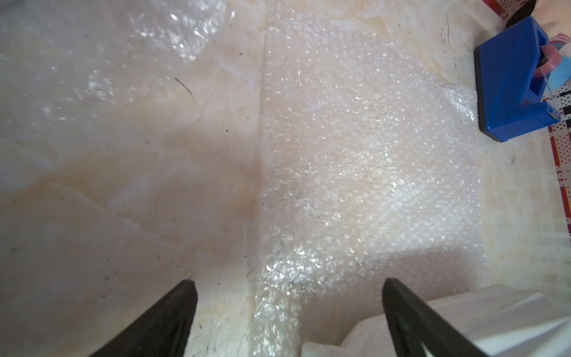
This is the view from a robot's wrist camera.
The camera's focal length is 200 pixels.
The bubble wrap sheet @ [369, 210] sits 4.7 inches from the gripper's fingertips.
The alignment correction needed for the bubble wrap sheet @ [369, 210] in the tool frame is 3.0 inches to the right and 0.9 inches down.
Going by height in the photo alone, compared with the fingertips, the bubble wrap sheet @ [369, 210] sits higher.
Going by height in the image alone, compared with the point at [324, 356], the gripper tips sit higher.
